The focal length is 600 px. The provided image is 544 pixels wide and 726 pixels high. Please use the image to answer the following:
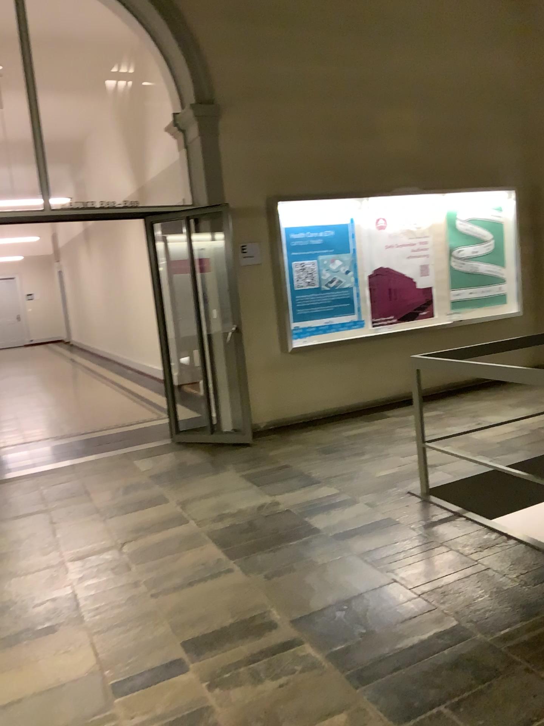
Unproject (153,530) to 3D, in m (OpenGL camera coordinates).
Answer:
(-0.71, -1.06, -3.65)

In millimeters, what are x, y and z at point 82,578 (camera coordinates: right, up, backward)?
(-974, -1153, -3113)

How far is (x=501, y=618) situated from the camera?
2.45m

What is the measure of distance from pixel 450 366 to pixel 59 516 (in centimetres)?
270

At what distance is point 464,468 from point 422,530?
114cm

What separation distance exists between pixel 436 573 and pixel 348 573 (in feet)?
1.36

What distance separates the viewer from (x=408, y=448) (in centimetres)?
484

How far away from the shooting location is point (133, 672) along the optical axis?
91.7 inches

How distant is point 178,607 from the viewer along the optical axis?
9.07ft

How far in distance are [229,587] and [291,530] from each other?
673 millimetres

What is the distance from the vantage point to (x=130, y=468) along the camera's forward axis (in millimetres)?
4867

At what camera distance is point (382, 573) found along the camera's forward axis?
9.51 ft

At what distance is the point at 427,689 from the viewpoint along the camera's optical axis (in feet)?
6.86

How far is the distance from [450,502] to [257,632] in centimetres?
166

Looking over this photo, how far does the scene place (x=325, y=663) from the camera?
7.45 ft

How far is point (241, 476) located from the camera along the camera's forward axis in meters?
4.50

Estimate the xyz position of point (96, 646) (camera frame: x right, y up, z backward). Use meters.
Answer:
(-0.73, -1.22, -2.52)
